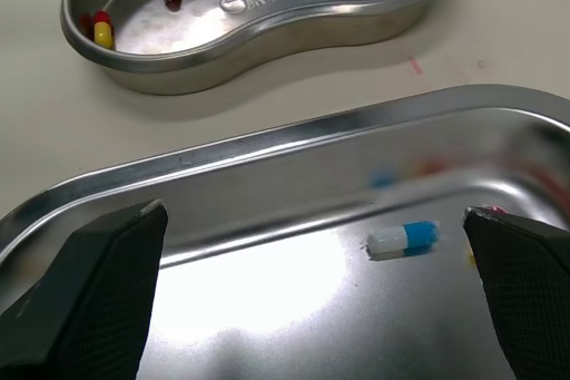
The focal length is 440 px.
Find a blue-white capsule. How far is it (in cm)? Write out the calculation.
Position in the image: (402, 240)
Edge pixels: (367, 243), (438, 232)
Span in the image = sqrt((438 - 367)**2 + (243 - 232)**2) = 72 px
Physical span ~ 2.4 cm
Depth = focal length * physical span / span in the image = 440 * 2.4 / 72 = 14.7 cm
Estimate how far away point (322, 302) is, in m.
0.140
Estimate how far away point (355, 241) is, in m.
0.150
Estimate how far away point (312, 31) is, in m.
0.179
